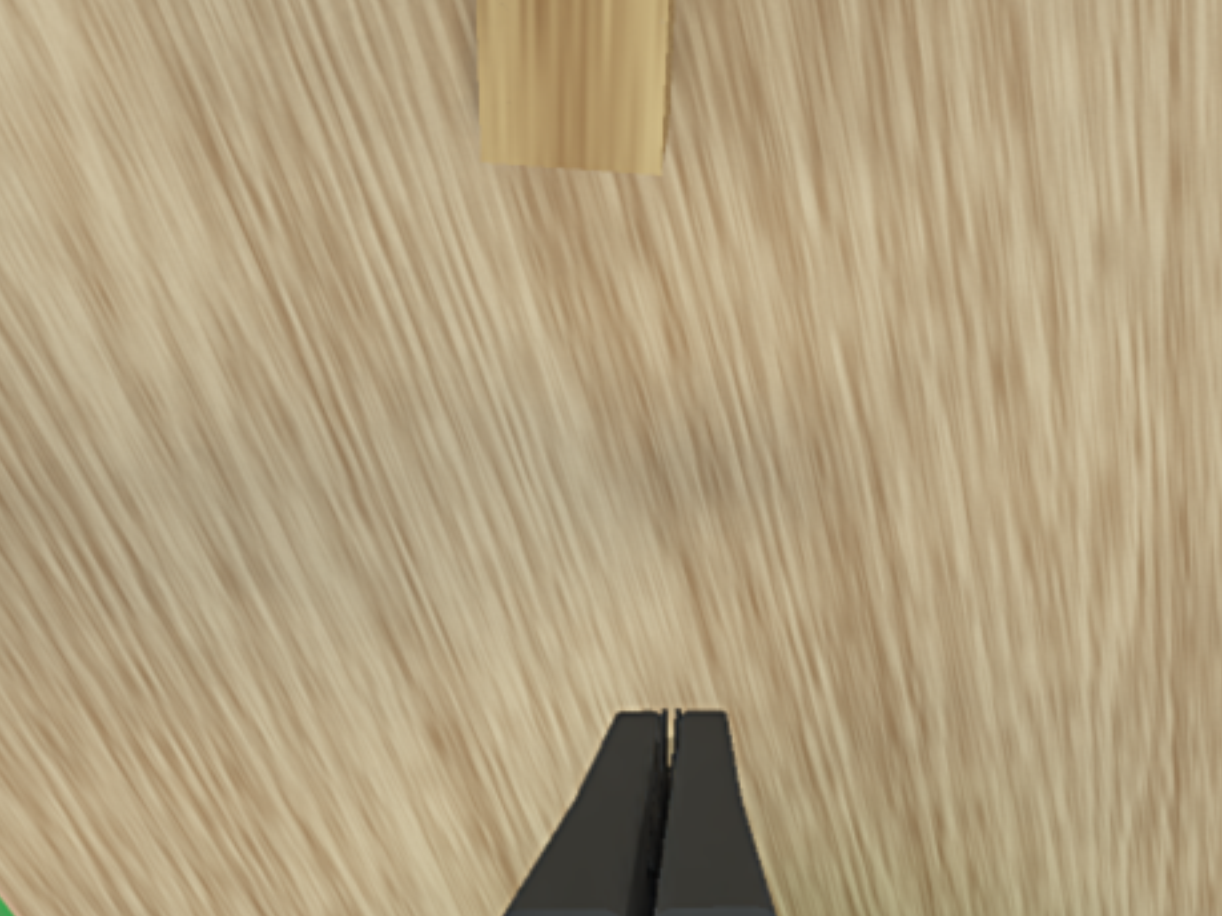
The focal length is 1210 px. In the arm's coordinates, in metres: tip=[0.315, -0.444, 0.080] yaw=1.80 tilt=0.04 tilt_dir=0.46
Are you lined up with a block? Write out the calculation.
Block: at (576, 30)
Going straight down, the gripper lands at: (694, 369)
Error right in the image ~ -0.017 m
Error up in the image ~ 0.077 m
Image right, in the arm's axes = (cos(yaw), sin(yaw)) = (cos(1.80), sin(1.80)) = (-0.227, 0.974)
Image up, in the arm's axes = (-sin(yaw), cos(yaw)) = (-0.974, -0.227)
Move = error right * image right + error up * image up = -0.017 * (-0.227, 0.974) + 0.077 * (-0.974, -0.227) = (-0.071, -0.034) m
New position = tip + move = (0.315, -0.444) + (-0.071, -0.034) = (0.244, -0.478) m
Length of the move = sqrt((-0.071)**2 + (-0.034)**2) = 0.079 m
Lined up (within 0.02 m)? 0.079 >= 0.02, so no
